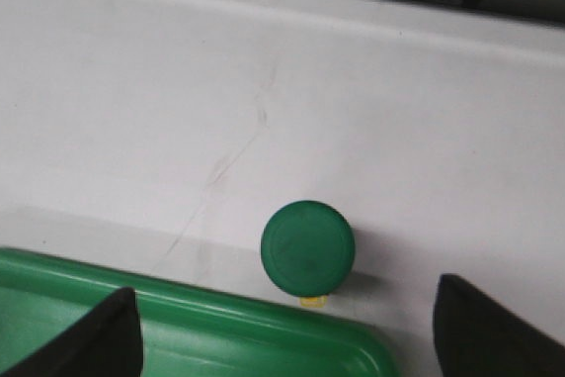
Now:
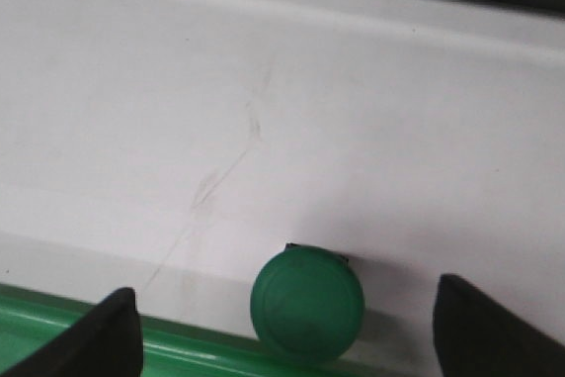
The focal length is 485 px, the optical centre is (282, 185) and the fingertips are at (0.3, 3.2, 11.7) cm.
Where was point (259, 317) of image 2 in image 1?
[267, 257]
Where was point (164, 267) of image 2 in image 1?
[183, 238]
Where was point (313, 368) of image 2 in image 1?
[313, 318]
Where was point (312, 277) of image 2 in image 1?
[312, 223]
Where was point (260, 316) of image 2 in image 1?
[268, 256]
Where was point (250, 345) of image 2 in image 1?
[258, 302]
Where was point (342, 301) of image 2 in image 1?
[336, 242]
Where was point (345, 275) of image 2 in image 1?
[339, 223]
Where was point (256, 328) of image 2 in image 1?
[265, 267]
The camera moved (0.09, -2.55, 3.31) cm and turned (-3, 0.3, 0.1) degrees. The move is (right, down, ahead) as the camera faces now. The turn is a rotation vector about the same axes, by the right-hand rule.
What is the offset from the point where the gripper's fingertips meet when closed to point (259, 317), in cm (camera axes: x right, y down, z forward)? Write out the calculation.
Same point in image 1: (267, 257)
Lens distortion: small
Corrected for the turn = (267, 257) rotated by (3, -0.3, -0.1) degrees = (265, 231)
Disparity in y = 231 - 317 = -86 px
Pixels from centre = 231 - 185 = 46 px
Depth = (focal length · move down - pixels from centre · move ahead) / disparity = (485 · (-2.55) - 46 · 3.31) / (-86) = (-1236.75 - 152.26) / (-86) = -1389.01 / (-86) = 16.2 cm
Right of the camera = (x - centre x) · depth / focal length = (259 - 282) · 16.2 / 485 = -0.8 cm
Down from the camera = (y - centre y) · depth / focal length = (317 - 185) · 16.2 / 485 = 4.4 cm
From the fingertips = (right, down, depth) - fingertips = (-0.8, 4.4, 16.2) - (0.3, 3.2, 11.7) = (-1.1, 1.2, 4.5) cm
Is that point where the fingertips would close? no
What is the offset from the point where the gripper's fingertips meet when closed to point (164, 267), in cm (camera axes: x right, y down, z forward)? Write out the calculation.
Same point in image 1: (183, 238)
Lens distortion: small
Corrected for the turn = (183, 238) rotated by (3, -0.3, -0.1) degrees = (181, 213)
Disparity in y = 213 - 267 = -54 px
Pixels from centre = 213 - 185 = 28 px
Depth = (focal length · move down - pixels from centre · move ahead) / disparity = (485 · (-2.55) - 28 · 3.31) / (-54) = (-1236.75 - 92.68) / (-54) = -1329.43 / (-54) = 24.6 cm
Right of the camera = (x - centre x) · depth / focal length = (164 - 282) · 24.6 / 485 = -6.0 cm
Down from the camera = (y - centre y) · depth / focal length = (267 - 185) · 24.6 / 485 = 4.2 cm
From the fingertips = (right, down, depth) - fingertips = (-6.0, 4.2, 24.6) - (0.3, 3.2, 11.7) = (-6.3, 1.0, 12.9) cm
Is that point where the fingertips would close? no
